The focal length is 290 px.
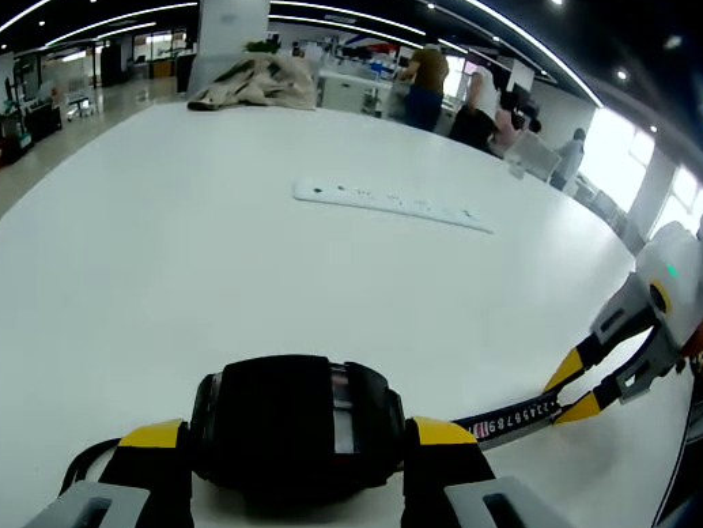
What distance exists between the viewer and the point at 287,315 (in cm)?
20.2

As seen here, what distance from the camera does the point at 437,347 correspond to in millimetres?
215

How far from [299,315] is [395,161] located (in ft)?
1.381

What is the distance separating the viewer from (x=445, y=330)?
0.232 m

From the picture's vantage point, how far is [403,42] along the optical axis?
4.528 m

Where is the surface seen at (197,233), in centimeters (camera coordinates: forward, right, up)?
(24.4, -14.4, 3.1)

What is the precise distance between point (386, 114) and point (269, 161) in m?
3.046

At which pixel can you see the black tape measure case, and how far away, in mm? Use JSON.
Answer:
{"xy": [297, 422], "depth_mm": 71}

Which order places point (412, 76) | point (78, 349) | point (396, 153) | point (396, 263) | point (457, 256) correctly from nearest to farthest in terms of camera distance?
point (78, 349) → point (396, 263) → point (457, 256) → point (396, 153) → point (412, 76)

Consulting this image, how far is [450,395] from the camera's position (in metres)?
0.185

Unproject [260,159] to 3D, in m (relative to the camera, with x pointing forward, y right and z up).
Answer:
(0.399, -0.132, 0.159)

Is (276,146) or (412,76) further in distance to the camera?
(412,76)

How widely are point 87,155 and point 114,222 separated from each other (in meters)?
0.297

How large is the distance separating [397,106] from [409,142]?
2.559m

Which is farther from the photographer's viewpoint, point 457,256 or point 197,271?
point 457,256

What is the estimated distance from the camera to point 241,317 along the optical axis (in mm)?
190

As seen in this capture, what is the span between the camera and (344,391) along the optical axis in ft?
0.267

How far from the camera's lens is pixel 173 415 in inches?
4.90
